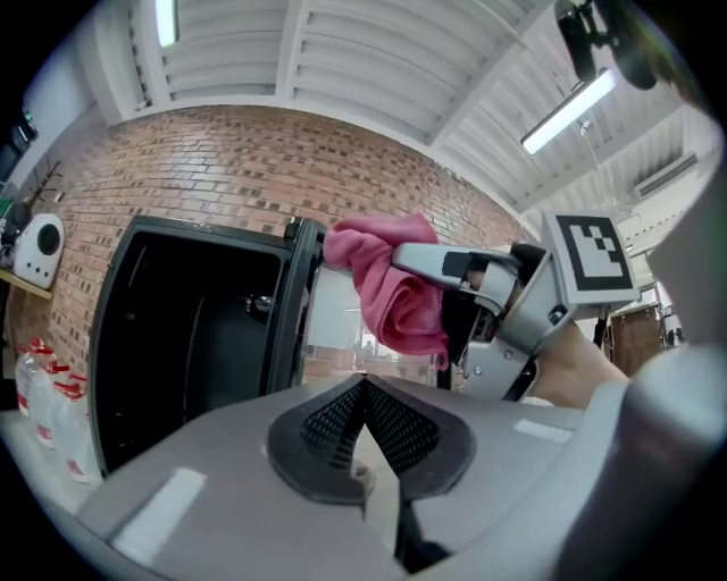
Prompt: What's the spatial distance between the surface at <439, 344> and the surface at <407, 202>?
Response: 100.4 cm

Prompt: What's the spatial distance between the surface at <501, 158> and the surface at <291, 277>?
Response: 260.2 cm

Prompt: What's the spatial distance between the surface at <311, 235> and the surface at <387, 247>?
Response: 10.2 cm

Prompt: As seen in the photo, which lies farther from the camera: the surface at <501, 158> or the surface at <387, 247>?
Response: The surface at <501, 158>

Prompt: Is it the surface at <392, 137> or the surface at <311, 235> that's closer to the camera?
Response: The surface at <311, 235>

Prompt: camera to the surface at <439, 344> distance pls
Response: 14.1 cm

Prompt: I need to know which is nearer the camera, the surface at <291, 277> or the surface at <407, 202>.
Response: The surface at <291, 277>

